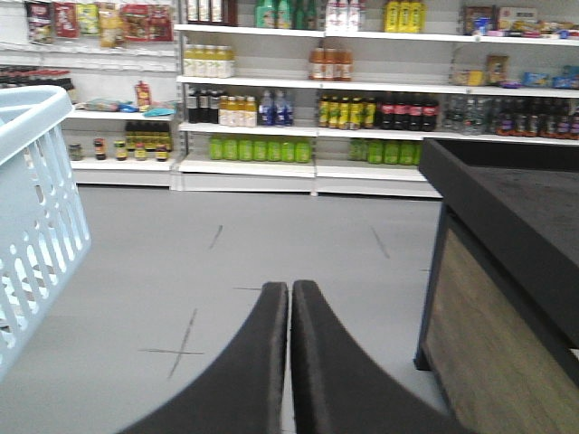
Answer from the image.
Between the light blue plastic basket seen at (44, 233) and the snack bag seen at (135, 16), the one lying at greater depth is the snack bag.
